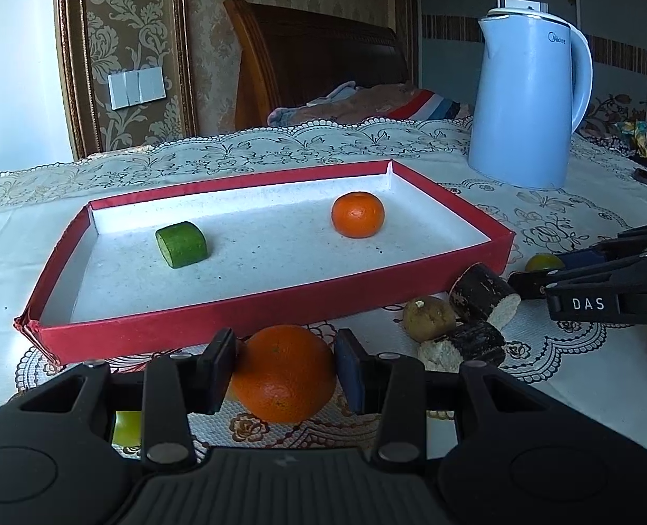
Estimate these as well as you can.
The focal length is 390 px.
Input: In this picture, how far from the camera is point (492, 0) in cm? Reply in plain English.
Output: Seen from the camera, point (492, 0) lies at a depth of 288.0 cm.
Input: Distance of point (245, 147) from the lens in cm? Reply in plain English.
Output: The camera's distance to point (245, 147) comes out to 59.9 cm.
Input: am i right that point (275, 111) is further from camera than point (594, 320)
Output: yes
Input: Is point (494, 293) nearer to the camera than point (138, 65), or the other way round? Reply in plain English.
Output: Between point (138, 65) and point (494, 293), the one closer to the camera is point (494, 293).
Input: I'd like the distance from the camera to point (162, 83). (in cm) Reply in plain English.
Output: Point (162, 83) appears at a camera distance of 94.0 cm.
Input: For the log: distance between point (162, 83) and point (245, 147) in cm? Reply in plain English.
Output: The estimated distance from point (245, 147) to point (162, 83) is 55.8 cm.
